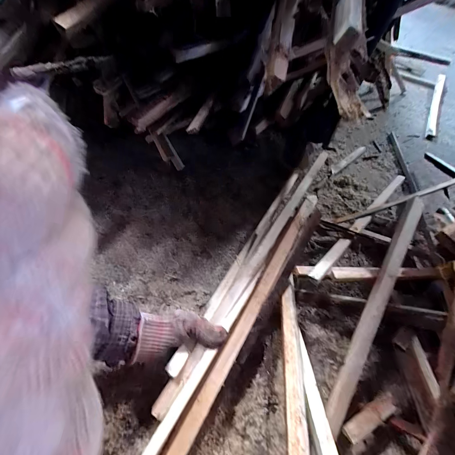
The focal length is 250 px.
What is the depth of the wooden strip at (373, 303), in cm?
33.2
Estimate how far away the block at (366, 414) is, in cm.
29.5
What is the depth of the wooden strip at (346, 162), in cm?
71.6
